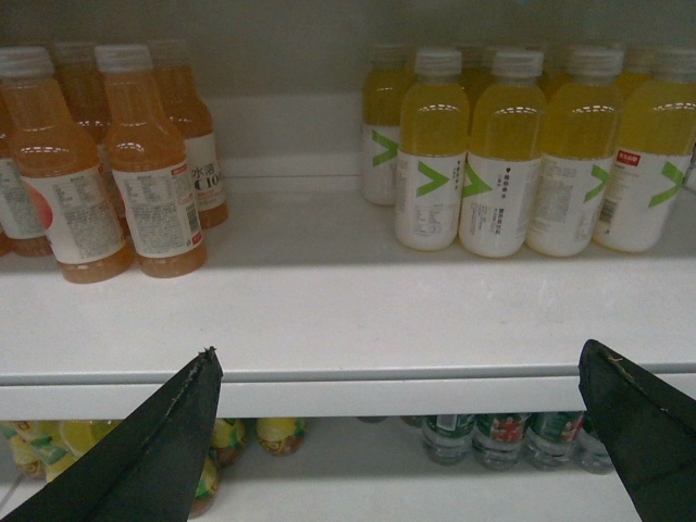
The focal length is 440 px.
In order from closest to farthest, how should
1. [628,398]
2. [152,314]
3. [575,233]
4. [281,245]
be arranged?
[628,398] < [152,314] < [575,233] < [281,245]

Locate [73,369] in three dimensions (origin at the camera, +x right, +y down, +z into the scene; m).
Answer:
(-0.208, 0.070, 0.315)

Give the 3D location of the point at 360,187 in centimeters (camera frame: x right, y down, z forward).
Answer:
(0.2, -11.6, 59.0)

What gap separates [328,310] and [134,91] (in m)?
0.236

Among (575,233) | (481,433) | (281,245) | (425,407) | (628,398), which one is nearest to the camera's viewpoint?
(628,398)

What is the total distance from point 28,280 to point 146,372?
200mm

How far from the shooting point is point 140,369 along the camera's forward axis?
315 millimetres

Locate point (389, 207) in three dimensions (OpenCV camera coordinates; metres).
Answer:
(0.039, -0.082, 0.545)

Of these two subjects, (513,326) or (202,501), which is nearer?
(513,326)

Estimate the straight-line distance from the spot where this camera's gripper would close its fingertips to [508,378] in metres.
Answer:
0.241

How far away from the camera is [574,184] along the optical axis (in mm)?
388

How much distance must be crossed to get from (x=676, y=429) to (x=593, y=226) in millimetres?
393

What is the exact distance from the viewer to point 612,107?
1.198 ft

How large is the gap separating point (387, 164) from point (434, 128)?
13.1 cm

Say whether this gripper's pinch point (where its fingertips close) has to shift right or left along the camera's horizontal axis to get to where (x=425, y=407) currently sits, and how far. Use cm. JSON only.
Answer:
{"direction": "right", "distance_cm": 4.0}

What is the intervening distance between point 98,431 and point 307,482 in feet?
0.824

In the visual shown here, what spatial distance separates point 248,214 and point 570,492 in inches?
20.62

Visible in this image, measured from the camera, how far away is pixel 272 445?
56.1 cm

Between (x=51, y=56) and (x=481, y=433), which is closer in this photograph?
(x=51, y=56)

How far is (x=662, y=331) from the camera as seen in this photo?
34.3 cm

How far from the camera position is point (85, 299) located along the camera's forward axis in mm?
386

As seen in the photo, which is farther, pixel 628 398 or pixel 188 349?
pixel 188 349

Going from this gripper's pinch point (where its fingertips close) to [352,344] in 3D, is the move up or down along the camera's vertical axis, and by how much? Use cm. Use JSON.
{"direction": "down", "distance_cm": 3.2}

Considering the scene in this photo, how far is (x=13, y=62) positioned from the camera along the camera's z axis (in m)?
0.326

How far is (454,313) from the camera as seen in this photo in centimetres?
36.4

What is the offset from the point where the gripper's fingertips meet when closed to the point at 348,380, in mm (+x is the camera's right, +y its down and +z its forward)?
(-16, 55, 214)

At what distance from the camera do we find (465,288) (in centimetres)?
39.6
